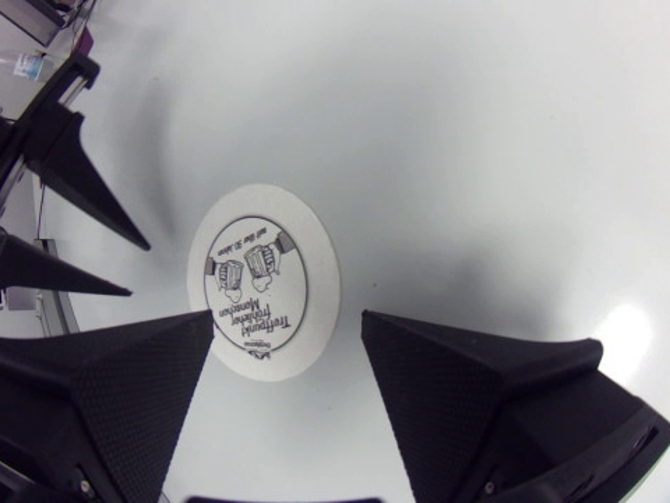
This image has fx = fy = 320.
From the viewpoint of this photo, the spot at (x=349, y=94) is 0.13 m away.
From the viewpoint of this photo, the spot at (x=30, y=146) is 0.09 m away.
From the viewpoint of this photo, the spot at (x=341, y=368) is 0.13 m away.
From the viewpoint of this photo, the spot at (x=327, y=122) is 0.14 m away.
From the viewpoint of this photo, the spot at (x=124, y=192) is 0.23 m away.
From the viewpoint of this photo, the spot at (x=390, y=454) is 0.12 m away.
